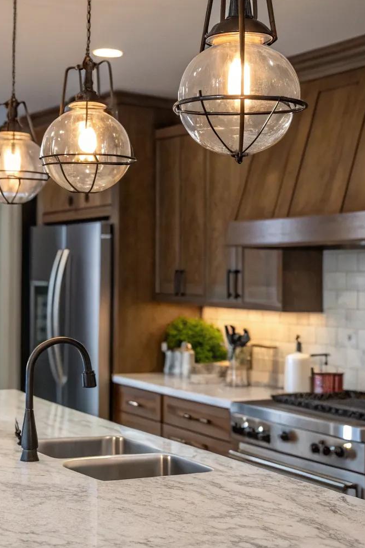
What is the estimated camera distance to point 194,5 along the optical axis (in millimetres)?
3860

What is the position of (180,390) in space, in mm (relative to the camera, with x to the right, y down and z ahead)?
(-11, 645, 5017)

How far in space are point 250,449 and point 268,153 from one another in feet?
5.17

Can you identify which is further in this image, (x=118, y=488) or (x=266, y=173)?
(x=266, y=173)

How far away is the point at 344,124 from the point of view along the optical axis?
14.3ft

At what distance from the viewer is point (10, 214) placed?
7.58 m

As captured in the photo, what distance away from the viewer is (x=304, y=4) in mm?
3809

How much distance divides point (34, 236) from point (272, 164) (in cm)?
236

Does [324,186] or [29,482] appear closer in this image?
[29,482]

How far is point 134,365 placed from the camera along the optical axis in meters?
5.75

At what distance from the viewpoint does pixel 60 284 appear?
601 centimetres

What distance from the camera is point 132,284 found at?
18.9 ft

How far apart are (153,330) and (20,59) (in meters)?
1.96

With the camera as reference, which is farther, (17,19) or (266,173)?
(266,173)

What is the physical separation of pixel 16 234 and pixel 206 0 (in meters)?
4.18

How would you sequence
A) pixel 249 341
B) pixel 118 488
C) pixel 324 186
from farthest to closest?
pixel 249 341
pixel 324 186
pixel 118 488

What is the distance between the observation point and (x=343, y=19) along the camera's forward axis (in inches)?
159

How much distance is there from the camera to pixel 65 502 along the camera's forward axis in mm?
2205

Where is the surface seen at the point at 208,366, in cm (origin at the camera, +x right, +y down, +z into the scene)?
(15, 56, 551)

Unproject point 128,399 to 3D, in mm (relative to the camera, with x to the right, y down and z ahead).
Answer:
(-330, 769, 5547)

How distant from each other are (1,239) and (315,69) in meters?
3.77

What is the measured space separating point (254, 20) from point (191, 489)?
1231mm

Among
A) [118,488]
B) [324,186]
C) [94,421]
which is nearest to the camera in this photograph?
[118,488]
